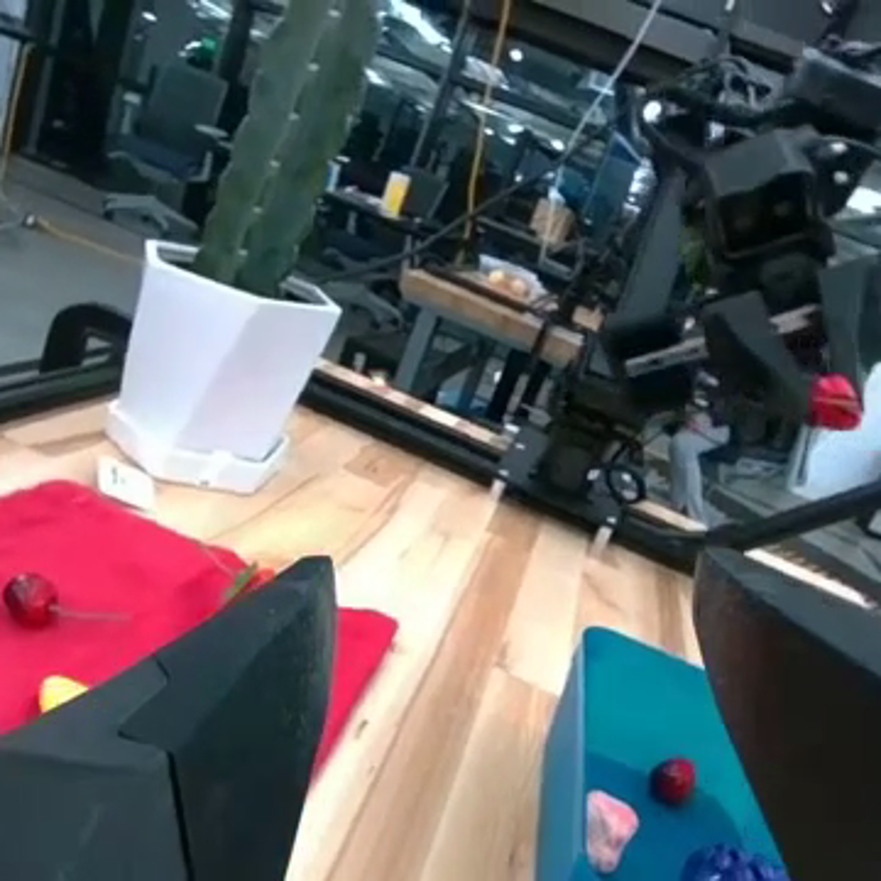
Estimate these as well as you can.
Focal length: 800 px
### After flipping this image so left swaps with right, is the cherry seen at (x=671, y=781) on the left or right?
left

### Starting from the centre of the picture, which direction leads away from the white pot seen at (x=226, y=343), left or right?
right

